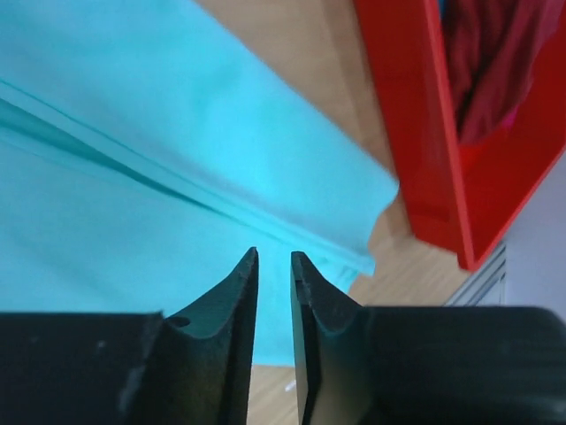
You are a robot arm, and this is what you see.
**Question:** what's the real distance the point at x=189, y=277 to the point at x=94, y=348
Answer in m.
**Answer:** 0.231m

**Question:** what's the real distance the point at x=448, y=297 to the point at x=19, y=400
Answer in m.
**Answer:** 0.577m

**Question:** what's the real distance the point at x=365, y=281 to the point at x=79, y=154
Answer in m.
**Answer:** 0.303m

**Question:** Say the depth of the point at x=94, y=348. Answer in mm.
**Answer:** 32mm

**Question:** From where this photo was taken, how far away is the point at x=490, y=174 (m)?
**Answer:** 0.462m

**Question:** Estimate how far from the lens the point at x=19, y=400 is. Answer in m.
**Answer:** 0.029m

